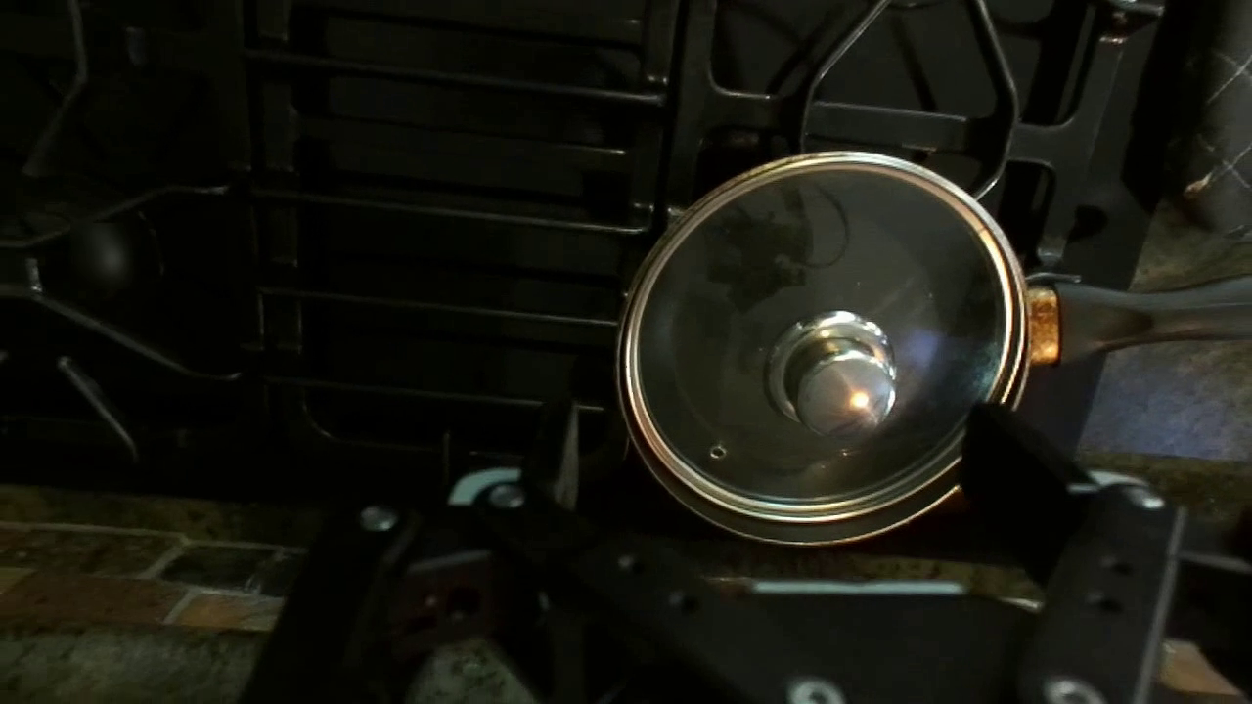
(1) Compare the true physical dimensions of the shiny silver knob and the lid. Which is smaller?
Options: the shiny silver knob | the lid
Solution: the shiny silver knob
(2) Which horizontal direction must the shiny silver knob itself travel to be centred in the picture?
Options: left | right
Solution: left
